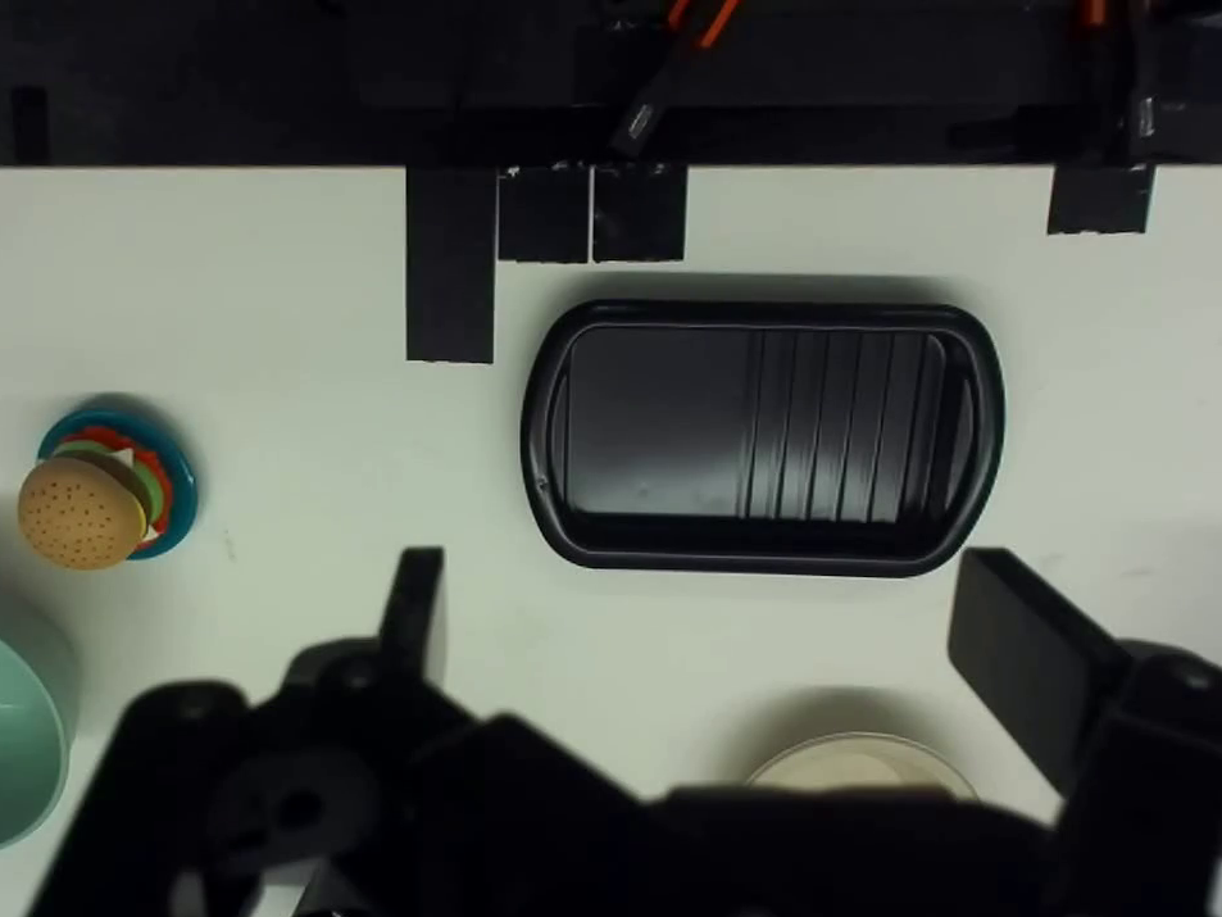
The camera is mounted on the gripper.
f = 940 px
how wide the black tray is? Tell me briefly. 15.1 cm wide.
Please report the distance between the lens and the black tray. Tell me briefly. The black tray sits about 53.8 cm away.
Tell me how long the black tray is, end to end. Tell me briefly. It's 26.1 cm long.
